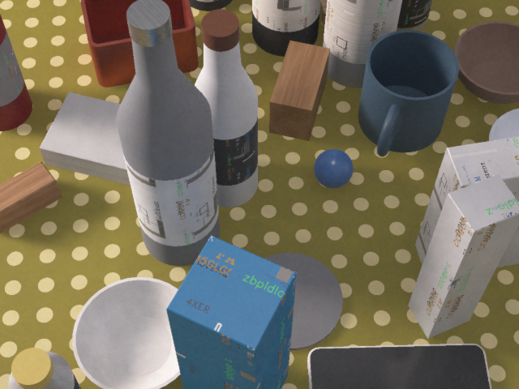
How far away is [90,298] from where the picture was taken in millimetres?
761

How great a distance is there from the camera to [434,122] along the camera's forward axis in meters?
0.855

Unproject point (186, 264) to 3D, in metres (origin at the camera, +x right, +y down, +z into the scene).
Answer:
(-0.070, 0.067, 0.813)

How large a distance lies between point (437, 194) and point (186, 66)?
342mm

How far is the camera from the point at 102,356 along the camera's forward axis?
75.8 centimetres

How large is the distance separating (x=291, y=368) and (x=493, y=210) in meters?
0.247

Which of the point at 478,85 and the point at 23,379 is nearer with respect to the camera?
the point at 23,379

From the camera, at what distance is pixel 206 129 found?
26.32 inches

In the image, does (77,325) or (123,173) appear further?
(123,173)

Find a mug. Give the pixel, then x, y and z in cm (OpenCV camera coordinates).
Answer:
(410,76), at (16.3, -12.7, 91.4)

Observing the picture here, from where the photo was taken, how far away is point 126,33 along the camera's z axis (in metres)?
0.971

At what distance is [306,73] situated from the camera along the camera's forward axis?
2.874ft

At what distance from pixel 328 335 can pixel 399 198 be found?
168mm

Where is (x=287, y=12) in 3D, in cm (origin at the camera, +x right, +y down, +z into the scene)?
(3.0, -19.3, 89.8)

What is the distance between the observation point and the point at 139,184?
0.707m

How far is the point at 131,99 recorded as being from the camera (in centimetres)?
64.3

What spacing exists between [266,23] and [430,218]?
0.300 m

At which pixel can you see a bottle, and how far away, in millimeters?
(167, 143), 652 millimeters

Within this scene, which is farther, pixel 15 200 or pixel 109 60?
pixel 109 60
